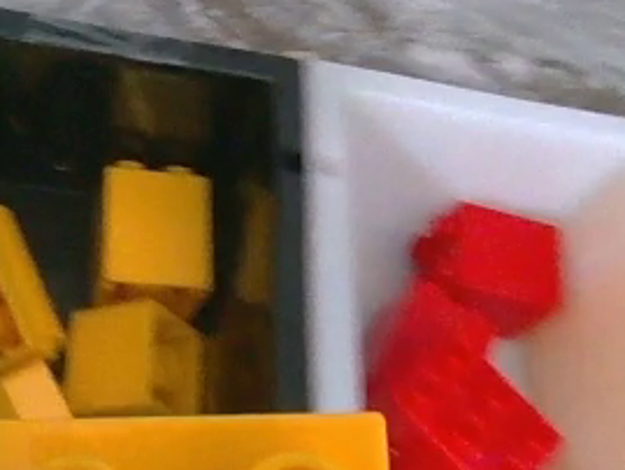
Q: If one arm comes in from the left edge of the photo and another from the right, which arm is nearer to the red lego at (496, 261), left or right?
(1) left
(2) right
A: 2
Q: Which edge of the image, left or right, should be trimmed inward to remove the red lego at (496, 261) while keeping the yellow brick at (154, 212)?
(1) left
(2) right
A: 2
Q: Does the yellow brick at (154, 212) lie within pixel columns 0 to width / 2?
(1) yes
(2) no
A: 1
